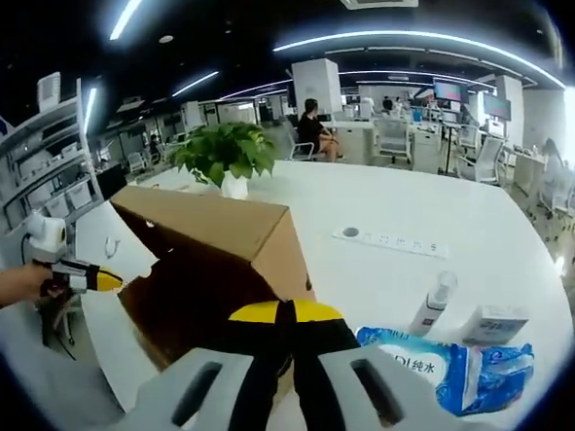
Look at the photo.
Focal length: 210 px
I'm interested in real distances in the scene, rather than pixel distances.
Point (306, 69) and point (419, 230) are 574.2 cm apart.
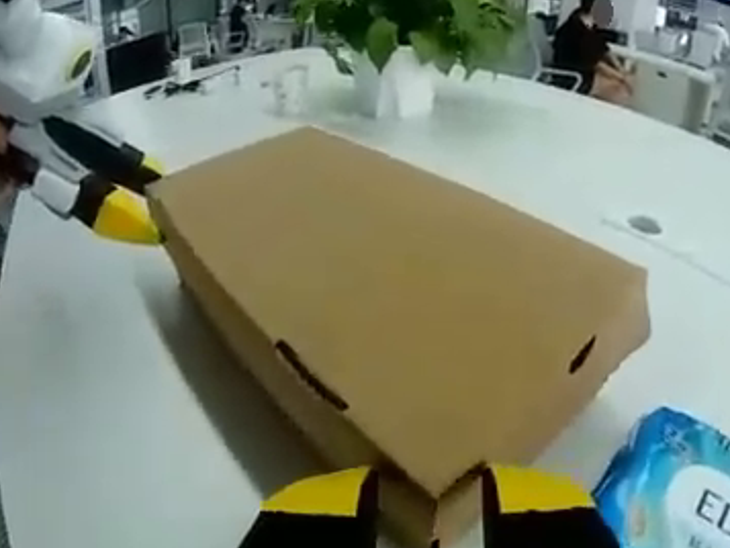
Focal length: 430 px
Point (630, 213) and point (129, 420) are 50.5 cm apart.
